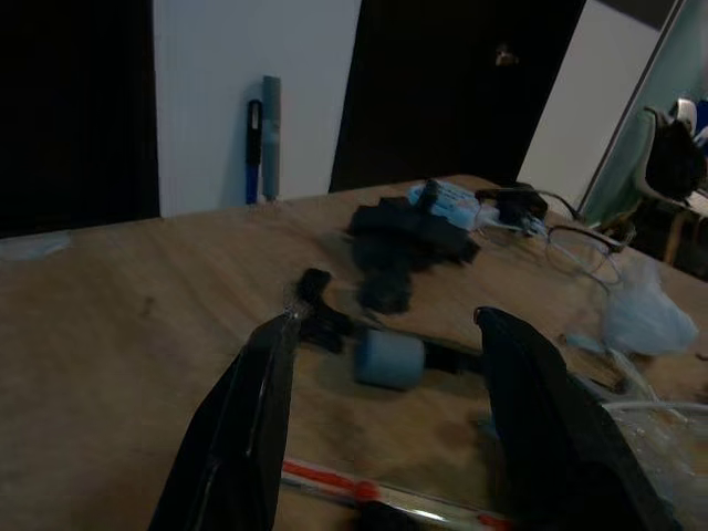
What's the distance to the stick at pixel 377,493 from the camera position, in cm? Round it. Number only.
18

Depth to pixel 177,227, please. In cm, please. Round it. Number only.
34

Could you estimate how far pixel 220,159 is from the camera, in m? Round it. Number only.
0.76

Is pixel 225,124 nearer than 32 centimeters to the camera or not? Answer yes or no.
No.

